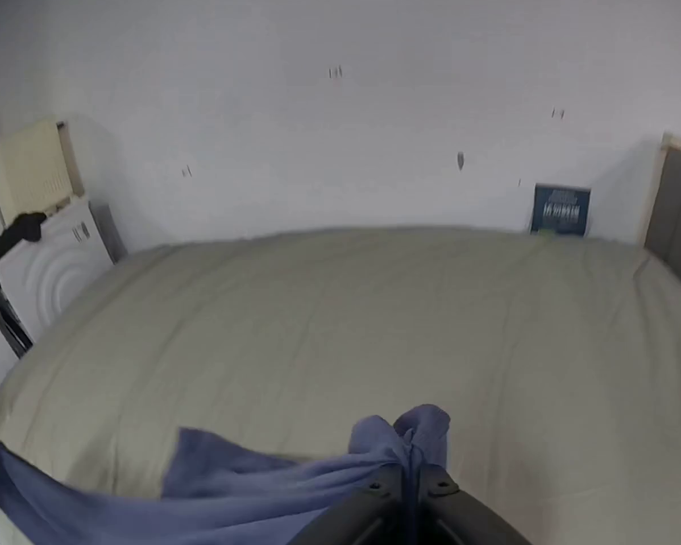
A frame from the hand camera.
- How far away from the viewer does point column 390, row 159 sit?
Options: 0.945 m | 1.378 m
- 0.945 m
- Find the real distance, not the image one, between point column 322, row 128 and point column 677, row 244.
Options: 2.150 m | 1.496 m | 0.725 m | 1.042 m
- 1.042 m
- how far point column 479, row 515 from point column 306, row 370
Options: 1.377 m | 0.793 m | 2.391 m | 0.457 m
- 0.457 m
- distance camera point column 479, row 515
Options: 0.061 m | 0.127 m | 0.268 m | 0.563 m
- 0.061 m
- How far would I have to move to get from point column 197, row 314 to point column 170, row 164 in a straight line?
Options: 0.815 m | 0.354 m | 0.537 m
- 0.815 m
- Checking: how far is point column 197, row 314 from my camera right now?
Options: 0.727 m | 0.174 m | 0.356 m
- 0.727 m
- What's the distance to point column 322, row 128 from the camera position?
Options: 2.418 m | 1.525 m | 3.835 m | 0.961 m
- 0.961 m
